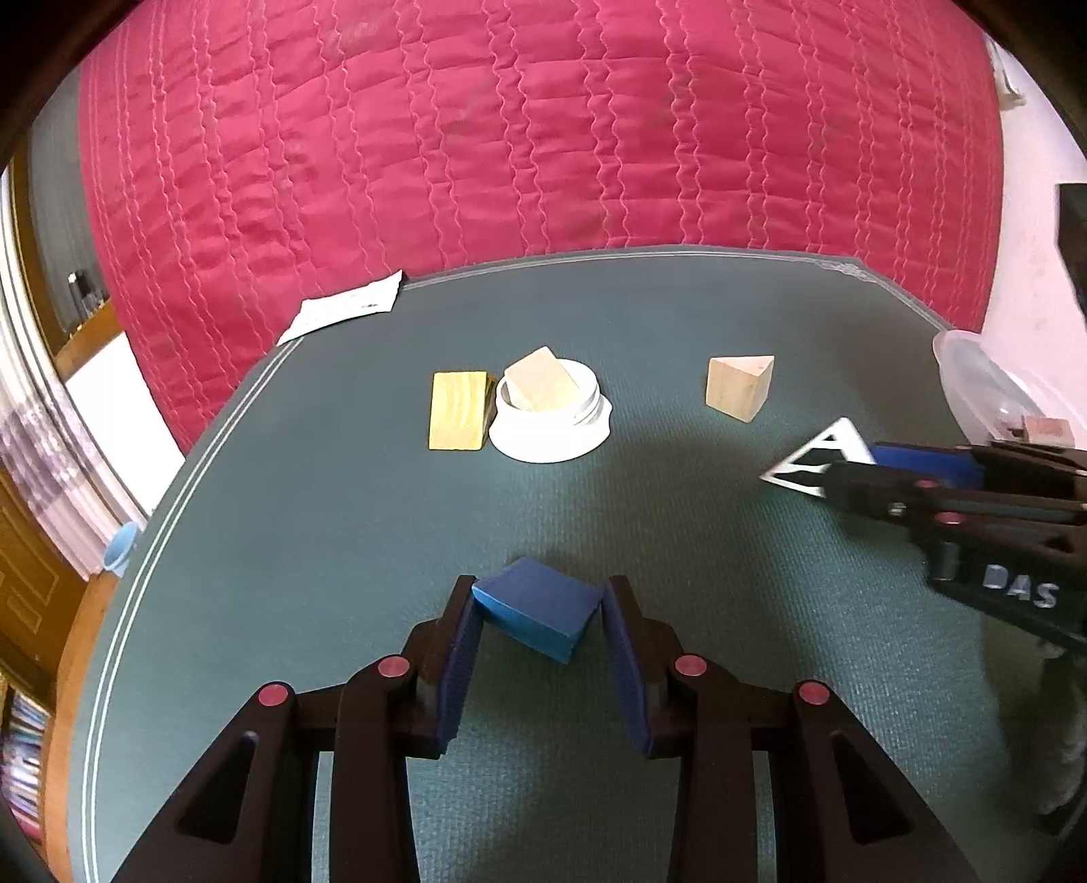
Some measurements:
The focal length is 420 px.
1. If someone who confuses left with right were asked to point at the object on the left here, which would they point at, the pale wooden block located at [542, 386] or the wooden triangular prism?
the wooden triangular prism
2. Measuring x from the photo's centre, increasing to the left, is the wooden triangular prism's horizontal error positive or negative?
negative
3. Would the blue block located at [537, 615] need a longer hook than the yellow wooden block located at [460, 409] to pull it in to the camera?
no
